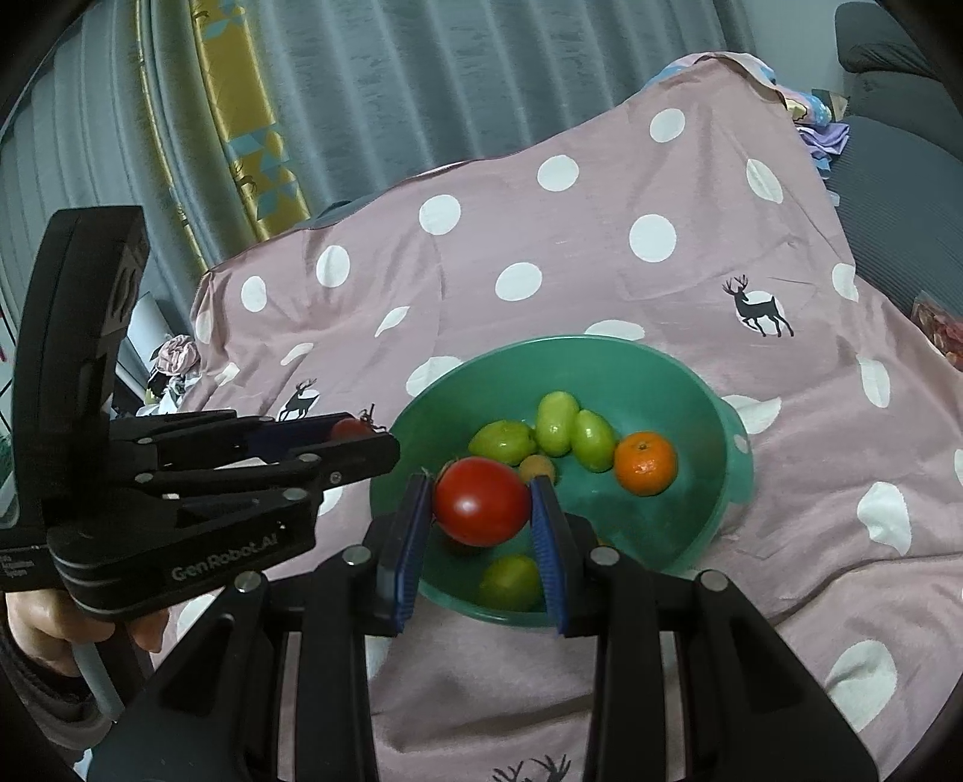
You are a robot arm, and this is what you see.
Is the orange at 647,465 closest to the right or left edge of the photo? right
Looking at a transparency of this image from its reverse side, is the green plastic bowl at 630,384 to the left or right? left
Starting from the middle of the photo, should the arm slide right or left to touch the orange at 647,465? right
